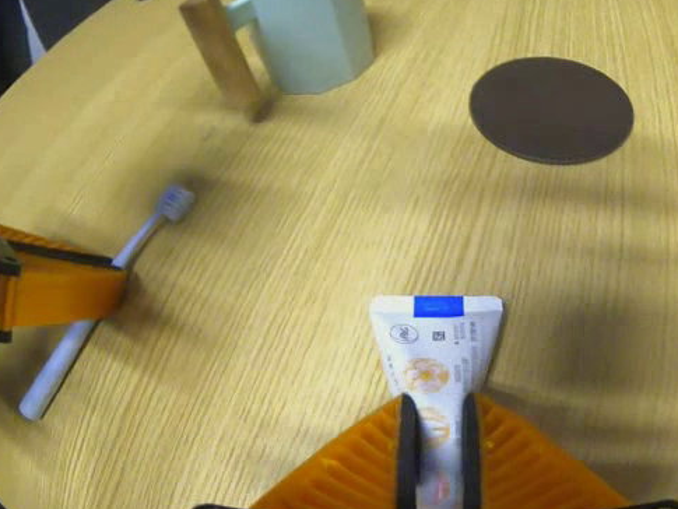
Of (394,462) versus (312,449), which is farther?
(312,449)

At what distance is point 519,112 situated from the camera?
0.22 meters

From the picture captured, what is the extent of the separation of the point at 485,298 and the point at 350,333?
0.06 meters

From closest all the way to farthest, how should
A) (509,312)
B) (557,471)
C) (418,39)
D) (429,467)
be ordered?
1. (557,471)
2. (429,467)
3. (509,312)
4. (418,39)

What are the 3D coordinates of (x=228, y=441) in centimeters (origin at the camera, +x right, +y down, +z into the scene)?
(-5.1, 9.0, 17.5)

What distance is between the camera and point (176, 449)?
7.02 inches

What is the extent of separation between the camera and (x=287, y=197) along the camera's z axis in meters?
0.23

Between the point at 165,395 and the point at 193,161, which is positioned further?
the point at 193,161

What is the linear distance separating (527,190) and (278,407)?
155 mm

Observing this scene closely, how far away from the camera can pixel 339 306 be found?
19.1 centimetres

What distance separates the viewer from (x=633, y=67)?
0.21 metres

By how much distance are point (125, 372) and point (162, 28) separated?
400mm

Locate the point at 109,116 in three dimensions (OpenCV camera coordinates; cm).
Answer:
(-20.4, -12.5, 33.4)

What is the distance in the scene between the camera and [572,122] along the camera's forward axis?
8.00 inches

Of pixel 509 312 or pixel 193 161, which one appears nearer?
pixel 509 312

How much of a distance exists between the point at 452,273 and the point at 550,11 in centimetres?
24.6

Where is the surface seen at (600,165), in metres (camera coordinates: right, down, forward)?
(0.125, -0.048, 0.187)

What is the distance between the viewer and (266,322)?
0.647 feet

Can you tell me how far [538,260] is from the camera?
0.17 m

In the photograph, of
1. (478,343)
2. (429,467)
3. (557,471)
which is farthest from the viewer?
(478,343)

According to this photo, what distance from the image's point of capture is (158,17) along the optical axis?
0.43m

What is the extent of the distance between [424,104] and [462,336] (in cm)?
15.6

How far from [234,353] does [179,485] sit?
0.08m
